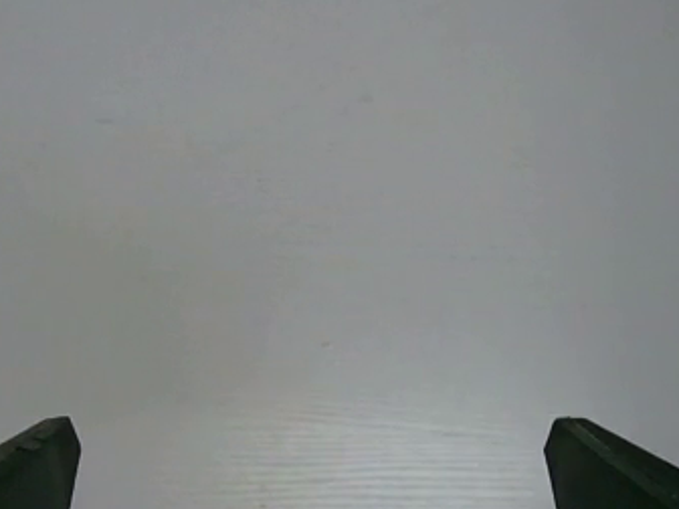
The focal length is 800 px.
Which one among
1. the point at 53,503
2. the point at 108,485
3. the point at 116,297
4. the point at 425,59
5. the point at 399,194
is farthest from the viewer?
the point at 425,59

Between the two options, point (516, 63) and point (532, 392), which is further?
point (516, 63)

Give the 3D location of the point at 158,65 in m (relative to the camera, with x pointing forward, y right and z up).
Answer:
(0.469, -0.106, 0.110)

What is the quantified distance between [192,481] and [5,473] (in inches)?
11.32

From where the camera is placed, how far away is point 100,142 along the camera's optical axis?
0.448 metres

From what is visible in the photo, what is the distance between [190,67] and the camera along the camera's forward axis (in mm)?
470

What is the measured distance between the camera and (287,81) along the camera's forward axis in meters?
0.473

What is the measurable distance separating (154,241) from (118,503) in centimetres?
13.9

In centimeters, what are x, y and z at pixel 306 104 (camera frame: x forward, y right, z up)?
(46.9, -2.0, 8.7)

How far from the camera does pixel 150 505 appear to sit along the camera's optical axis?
15.02 inches

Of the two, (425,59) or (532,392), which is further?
(425,59)

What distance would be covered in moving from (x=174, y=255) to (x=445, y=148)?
6.57 inches

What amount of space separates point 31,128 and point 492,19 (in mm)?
285

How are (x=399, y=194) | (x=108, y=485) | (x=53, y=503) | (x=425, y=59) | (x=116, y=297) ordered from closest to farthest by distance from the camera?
(x=53, y=503) < (x=108, y=485) < (x=116, y=297) < (x=399, y=194) < (x=425, y=59)

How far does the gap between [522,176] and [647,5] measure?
0.158m

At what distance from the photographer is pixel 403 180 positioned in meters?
0.456

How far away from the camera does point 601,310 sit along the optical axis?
44.1 centimetres

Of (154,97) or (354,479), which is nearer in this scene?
(354,479)

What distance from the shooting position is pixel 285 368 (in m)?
0.411

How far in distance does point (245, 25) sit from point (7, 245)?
19.1 cm

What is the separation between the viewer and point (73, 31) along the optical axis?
47.3 centimetres

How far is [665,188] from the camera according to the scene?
47.4cm

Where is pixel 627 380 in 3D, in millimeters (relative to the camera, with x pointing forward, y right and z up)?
(428, 155, -68)
